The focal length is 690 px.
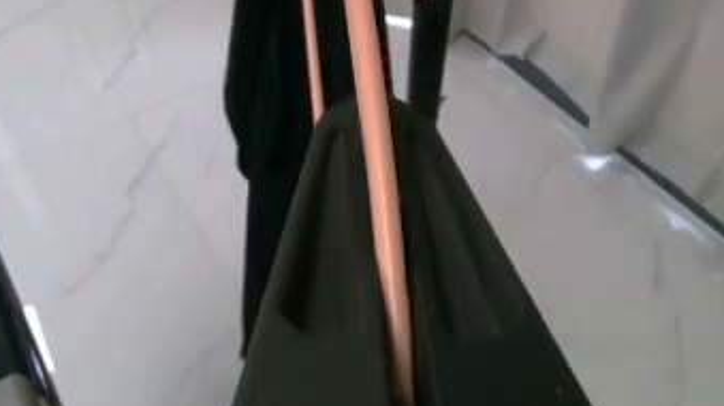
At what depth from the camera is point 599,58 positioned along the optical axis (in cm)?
160.8

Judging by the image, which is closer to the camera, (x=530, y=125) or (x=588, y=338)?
(x=588, y=338)

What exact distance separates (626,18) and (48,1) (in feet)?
5.486

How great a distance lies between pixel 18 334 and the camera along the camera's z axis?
435mm

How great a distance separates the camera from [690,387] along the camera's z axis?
1.298 metres

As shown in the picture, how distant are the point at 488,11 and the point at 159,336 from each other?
116.1 centimetres

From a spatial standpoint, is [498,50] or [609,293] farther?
[498,50]

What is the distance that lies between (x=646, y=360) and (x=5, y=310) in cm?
118.4

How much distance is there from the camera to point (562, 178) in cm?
160.3

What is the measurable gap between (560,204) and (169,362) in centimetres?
88.7

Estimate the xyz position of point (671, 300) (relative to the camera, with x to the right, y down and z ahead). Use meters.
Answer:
(0.600, 0.186, 1.410)

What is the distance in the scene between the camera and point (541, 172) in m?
1.619

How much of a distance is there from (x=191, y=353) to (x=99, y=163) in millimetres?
572

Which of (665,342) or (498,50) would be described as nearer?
(665,342)

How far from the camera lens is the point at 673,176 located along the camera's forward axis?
1.551 m

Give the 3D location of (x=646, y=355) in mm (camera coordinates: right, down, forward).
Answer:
(520, 278, 1339)

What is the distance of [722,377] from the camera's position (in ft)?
4.309

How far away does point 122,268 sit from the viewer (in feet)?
4.700

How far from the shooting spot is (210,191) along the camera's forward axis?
1.567 metres

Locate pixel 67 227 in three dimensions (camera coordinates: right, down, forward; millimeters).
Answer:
(-655, 55, 1500)

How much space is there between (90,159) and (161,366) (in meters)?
0.594
